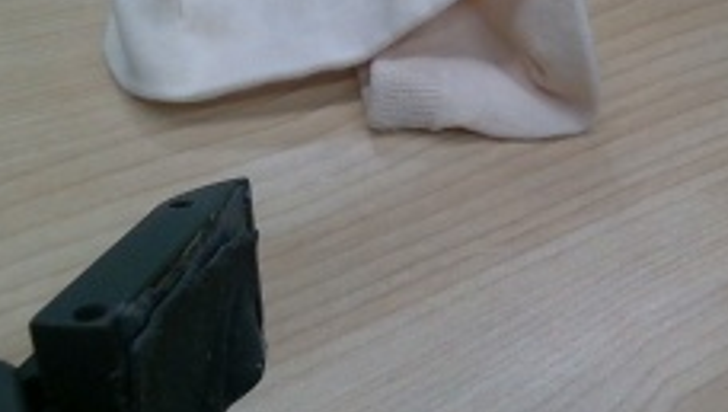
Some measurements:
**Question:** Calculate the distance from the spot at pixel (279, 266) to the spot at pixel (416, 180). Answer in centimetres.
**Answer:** 4.0 centimetres

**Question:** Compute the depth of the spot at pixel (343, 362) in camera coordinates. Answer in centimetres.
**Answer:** 14.1 centimetres

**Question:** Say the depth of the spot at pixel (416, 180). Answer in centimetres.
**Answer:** 17.1 centimetres

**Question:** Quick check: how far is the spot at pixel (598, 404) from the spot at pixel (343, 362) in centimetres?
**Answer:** 5.1 centimetres

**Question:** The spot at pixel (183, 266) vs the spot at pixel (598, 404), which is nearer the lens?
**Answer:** the spot at pixel (183, 266)

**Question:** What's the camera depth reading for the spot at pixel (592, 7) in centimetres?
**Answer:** 21.4 centimetres

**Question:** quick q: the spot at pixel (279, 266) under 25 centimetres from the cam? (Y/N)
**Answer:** Y

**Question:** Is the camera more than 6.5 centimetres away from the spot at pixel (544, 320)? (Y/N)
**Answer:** Y

